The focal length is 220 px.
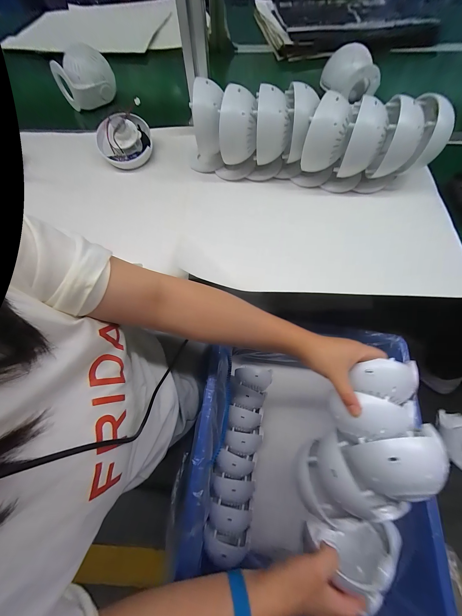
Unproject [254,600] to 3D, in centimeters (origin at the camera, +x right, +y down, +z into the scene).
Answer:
(2.8, 34.5, 26.5)

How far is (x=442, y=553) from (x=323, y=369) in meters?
0.363

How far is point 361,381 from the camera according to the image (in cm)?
31.4

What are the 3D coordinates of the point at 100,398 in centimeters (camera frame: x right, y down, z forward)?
(-13.7, 9.4, 23.5)

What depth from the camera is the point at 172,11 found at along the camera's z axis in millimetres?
759

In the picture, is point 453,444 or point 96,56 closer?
point 453,444

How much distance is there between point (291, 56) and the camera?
0.672 metres

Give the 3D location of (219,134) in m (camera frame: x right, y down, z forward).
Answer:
(-0.021, -0.311, 0.402)

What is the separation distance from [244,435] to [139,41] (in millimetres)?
1485

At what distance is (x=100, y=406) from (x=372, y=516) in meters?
0.349

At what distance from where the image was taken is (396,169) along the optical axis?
15.53 inches

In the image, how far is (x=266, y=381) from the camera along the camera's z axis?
0.628 m

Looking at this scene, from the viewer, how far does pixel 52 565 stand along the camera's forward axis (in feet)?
0.562

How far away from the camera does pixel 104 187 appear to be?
1.577ft

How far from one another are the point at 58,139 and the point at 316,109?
0.549 metres

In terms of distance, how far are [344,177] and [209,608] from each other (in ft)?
2.151

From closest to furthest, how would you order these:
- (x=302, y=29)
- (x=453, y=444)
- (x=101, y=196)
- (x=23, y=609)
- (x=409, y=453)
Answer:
(x=23, y=609) < (x=409, y=453) < (x=453, y=444) < (x=101, y=196) < (x=302, y=29)

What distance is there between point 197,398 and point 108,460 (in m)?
0.271

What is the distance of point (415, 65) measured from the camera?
722 mm

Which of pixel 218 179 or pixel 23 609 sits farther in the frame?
pixel 218 179

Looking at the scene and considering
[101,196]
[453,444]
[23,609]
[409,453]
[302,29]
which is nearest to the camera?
[23,609]

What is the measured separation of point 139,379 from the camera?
35.3 centimetres

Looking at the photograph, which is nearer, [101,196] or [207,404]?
[207,404]
